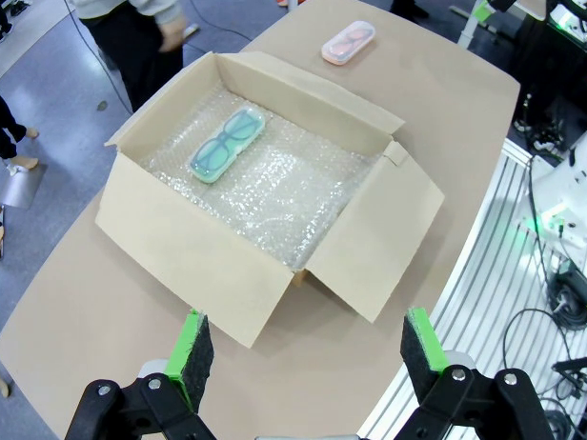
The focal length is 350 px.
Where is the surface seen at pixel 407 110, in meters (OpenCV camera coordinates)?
(0.229, -0.220, 0.648)

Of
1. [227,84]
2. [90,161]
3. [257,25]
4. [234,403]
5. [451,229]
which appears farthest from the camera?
[257,25]

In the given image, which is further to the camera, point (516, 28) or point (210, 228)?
point (516, 28)

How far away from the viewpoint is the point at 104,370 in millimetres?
452

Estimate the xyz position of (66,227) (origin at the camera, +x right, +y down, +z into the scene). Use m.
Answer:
(-1.199, 0.034, 1.553)

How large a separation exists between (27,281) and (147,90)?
3.944 feet

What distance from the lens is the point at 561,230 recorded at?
25.72 inches

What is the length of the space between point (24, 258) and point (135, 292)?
1.57 metres

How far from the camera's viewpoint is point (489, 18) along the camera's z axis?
2244 mm

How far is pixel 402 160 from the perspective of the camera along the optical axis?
49.1 centimetres

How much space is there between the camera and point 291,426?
432mm

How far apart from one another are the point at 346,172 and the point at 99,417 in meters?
0.54

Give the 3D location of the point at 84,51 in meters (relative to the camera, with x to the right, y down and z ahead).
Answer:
(-1.628, -1.318, 2.126)

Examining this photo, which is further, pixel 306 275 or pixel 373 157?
pixel 373 157

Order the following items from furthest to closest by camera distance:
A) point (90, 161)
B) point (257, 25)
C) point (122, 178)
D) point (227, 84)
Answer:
point (257, 25) > point (90, 161) > point (227, 84) > point (122, 178)

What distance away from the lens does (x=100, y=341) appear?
47.1 centimetres

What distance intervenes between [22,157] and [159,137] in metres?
1.78

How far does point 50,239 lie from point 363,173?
1725 millimetres

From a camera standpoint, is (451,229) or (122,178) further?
(451,229)

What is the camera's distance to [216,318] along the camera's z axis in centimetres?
45.2

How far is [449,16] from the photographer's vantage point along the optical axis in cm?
221.8

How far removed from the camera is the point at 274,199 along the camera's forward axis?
1.829 feet

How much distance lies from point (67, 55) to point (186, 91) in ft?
8.16
